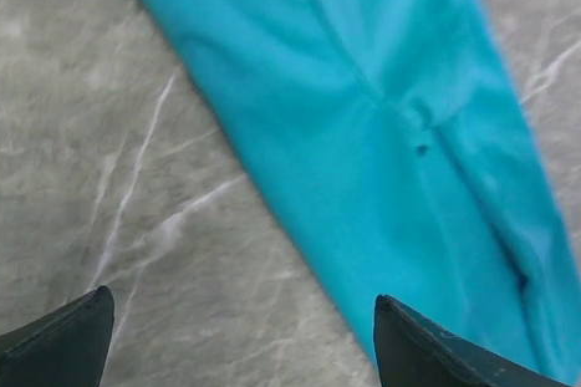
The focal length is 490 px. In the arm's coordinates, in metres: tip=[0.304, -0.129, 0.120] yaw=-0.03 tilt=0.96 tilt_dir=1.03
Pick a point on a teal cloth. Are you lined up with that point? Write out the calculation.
Teal cloth: pixel (343, 61)
Where the gripper would land if lowered vertically: (125, 266)
Offset right in the picture ~ 0.125 m
Offset up in the picture ~ 0.115 m
Picture right, in the arm's axes = (cos(yaw), sin(yaw)) = (cos(-0.03), sin(-0.03)) = (1.000, -0.030)
Picture up, in the arm's axes = (-sin(yaw), cos(yaw)) = (0.030, 1.000)
Move = offset right * picture right + offset up * picture up = 0.125 * (1.000, -0.030) + 0.115 * (0.030, 1.000) = (0.128, 0.111) m
New position = tip + move = (0.304, -0.129) + (0.128, 0.111) = (0.432, -0.018) m
Length of the move = sqrt(0.128**2 + 0.111**2) = 0.169 m
Lined up (within 0.02 m)? 0.169 >= 0.02, so no
